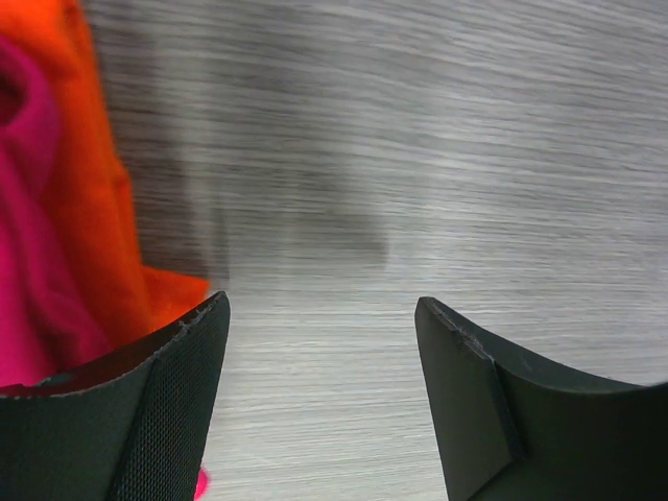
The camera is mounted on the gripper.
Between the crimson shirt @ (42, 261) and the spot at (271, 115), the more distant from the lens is the spot at (271, 115).
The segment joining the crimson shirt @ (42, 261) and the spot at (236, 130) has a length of 7cm.
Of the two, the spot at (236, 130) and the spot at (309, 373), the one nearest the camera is the spot at (236, 130).
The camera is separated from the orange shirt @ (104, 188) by 12cm.
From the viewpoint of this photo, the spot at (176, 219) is 14cm away.
